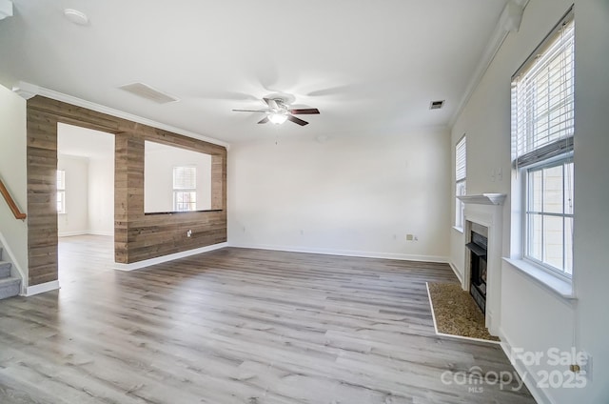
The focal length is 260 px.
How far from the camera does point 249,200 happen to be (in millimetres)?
6797

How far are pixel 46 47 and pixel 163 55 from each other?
3.50 ft

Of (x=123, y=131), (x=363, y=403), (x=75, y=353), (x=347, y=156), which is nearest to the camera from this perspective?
(x=363, y=403)

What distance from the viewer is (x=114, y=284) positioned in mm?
3865

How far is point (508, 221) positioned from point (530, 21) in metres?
1.47

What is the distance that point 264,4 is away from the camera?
6.32 feet

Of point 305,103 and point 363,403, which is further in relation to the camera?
point 305,103

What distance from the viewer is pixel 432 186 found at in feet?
17.4

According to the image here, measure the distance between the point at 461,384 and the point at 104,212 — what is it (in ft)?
35.9

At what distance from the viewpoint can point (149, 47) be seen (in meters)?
2.46

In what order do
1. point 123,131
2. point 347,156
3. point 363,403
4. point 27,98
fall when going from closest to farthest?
point 363,403 < point 27,98 < point 123,131 < point 347,156

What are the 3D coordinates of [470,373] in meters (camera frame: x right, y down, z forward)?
(1.21, 1.25, 1.88)

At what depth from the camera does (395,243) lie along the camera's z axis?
5543mm

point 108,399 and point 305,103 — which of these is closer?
point 108,399

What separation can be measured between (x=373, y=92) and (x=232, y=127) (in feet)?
9.79

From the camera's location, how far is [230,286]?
12.5 ft

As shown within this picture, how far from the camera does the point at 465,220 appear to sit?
3.57m

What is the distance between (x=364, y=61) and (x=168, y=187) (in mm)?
7205

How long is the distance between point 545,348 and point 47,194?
5.55 m

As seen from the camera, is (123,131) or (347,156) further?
(347,156)

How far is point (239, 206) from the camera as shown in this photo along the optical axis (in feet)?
22.7

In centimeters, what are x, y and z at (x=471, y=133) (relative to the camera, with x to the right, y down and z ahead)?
(216, -88, 333)

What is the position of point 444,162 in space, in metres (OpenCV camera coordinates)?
(2.84, -0.80, 5.21)
